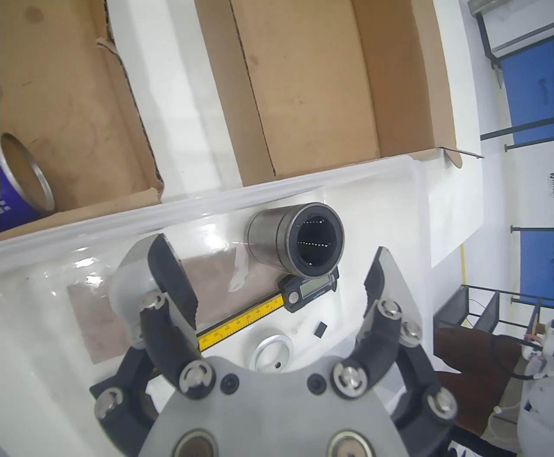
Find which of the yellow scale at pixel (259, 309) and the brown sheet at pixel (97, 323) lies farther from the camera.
yellow scale
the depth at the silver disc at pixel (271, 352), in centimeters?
21.0
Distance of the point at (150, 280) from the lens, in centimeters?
9.1
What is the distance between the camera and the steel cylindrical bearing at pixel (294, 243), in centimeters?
13.0
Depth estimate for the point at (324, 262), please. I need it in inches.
5.7
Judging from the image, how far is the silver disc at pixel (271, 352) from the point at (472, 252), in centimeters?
306.3
